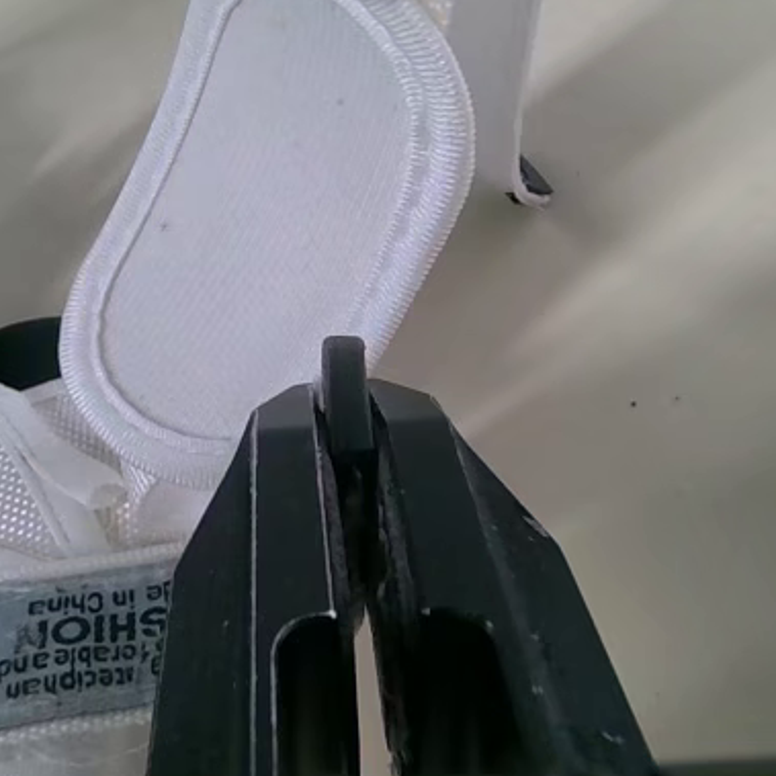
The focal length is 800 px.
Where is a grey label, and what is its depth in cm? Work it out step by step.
Location: (70, 645)
Opposite edges: (53, 583), (71, 715)
Size in pixels = √((71 − 53)² + (715 − 583)²) = 133 px
Actual size ≈ 1.6 cm
Distance = focal length × actual size ÷ size in pixels = 800 × 1.6 ÷ 133 = 9.6 cm
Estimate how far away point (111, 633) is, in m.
0.10
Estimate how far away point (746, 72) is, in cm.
16.0
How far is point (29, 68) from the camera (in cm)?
31.4
